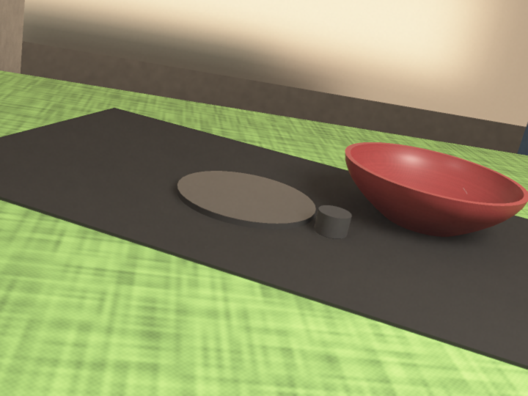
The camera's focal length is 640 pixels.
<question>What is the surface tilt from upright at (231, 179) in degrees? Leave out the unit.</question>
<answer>90</answer>
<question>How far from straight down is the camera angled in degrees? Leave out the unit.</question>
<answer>71</answer>
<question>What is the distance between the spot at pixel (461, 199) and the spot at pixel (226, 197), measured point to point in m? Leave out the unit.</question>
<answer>0.19</answer>
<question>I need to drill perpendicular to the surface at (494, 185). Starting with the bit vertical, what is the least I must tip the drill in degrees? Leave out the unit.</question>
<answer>61</answer>
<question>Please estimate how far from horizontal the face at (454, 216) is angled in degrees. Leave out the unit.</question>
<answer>54</answer>
